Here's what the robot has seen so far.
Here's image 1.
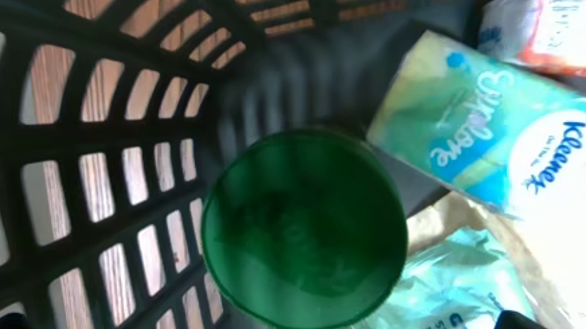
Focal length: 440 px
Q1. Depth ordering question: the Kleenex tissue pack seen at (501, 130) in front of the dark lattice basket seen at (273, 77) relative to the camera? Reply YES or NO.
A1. YES

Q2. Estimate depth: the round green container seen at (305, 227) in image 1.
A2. around 13.7 cm

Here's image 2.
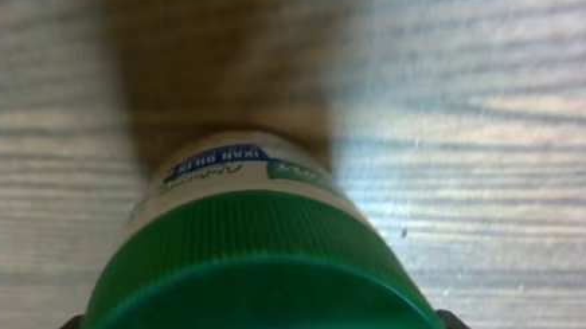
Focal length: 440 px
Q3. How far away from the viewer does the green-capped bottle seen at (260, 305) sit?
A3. around 6.6 cm

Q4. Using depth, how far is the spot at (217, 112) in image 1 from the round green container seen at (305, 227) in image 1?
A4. around 9.8 cm

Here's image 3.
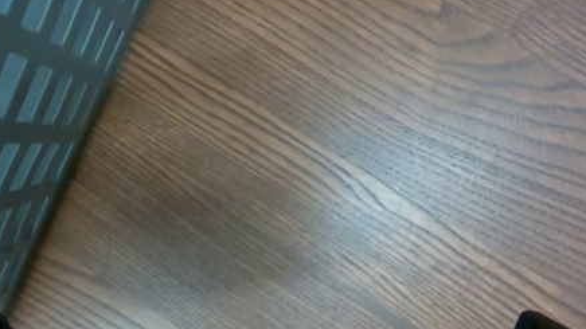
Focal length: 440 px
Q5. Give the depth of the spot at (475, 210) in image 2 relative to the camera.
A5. around 15.8 cm

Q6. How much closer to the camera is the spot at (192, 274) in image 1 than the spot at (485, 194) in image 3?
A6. 11.3 cm

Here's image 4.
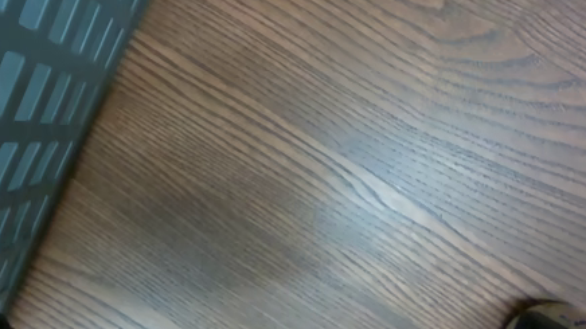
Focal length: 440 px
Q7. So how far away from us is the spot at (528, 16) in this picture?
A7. around 30.2 cm

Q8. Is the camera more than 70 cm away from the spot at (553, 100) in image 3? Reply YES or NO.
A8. NO

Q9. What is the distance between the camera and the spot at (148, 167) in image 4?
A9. around 29.4 cm

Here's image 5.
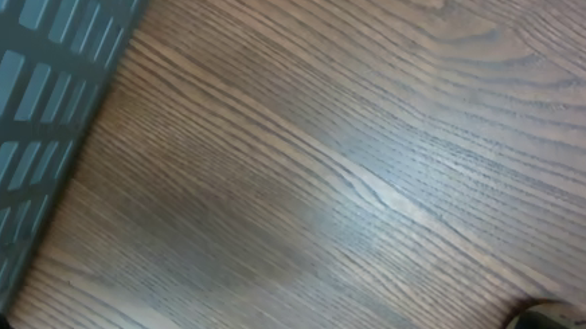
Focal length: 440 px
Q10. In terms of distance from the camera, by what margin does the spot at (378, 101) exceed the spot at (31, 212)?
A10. around 6.4 cm

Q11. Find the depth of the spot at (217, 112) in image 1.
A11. around 21.3 cm

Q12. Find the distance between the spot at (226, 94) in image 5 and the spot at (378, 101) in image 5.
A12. around 10.1 cm

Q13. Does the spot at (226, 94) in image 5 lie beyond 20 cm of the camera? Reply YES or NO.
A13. YES

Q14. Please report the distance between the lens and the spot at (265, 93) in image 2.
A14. around 13.1 cm

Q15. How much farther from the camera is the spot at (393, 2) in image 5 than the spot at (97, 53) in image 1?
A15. 18.0 cm

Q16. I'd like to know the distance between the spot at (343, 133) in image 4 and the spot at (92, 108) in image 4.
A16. around 16.4 cm

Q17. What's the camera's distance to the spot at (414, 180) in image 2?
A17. around 15.0 cm

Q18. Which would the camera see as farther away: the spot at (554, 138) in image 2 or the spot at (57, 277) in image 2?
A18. the spot at (57, 277) in image 2

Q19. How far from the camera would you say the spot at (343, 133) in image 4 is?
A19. around 29.8 cm

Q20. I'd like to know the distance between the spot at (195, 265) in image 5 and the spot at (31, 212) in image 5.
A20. around 11.1 cm

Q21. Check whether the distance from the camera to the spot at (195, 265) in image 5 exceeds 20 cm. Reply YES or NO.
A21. YES

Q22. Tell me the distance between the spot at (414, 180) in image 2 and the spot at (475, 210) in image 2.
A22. around 2.6 cm

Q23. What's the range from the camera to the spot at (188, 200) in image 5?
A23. around 29.5 cm

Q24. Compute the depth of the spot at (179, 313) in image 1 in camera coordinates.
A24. around 17.4 cm

